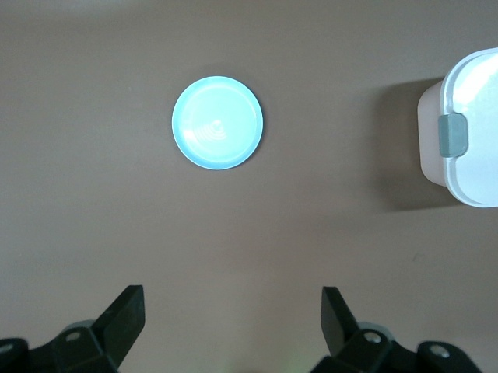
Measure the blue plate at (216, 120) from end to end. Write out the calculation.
Real span ≈ 18.5 cm
Edge pixels: (217, 76), (217, 169)
Apparent span = 169 - 76 = 93 px
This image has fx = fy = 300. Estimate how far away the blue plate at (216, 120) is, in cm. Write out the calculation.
Distance from the camera = focal length * real span / apparent span = 300 * 18.5 / 93 = 59.7 cm
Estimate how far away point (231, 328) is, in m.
0.686
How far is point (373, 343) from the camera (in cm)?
10.1
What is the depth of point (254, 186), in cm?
64.0
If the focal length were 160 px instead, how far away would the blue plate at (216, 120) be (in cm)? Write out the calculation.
Distance from the camera = focal length * real span / apparent span = 160 * 18.5 / 93 = 31.8 cm
